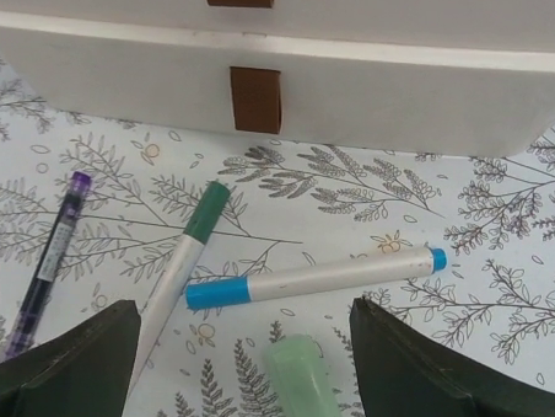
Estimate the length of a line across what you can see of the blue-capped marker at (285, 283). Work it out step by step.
True size ≈ 12.2 cm
Endpoints: (187, 300), (445, 258)
Size in the image = √((445 - 187)² + (300 - 258)²) = 261 px
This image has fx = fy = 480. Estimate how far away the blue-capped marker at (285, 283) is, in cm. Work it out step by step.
Distance = focal length × true size / size in the image = 480 × 12.2 / 261 = 22.4 cm
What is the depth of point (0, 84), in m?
0.28
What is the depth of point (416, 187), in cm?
23.8
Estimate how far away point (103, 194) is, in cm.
25.5
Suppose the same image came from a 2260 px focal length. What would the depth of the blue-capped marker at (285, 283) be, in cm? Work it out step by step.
Distance = focal length × true size / size in the image = 2260 × 12.2 / 261 = 105.6 cm
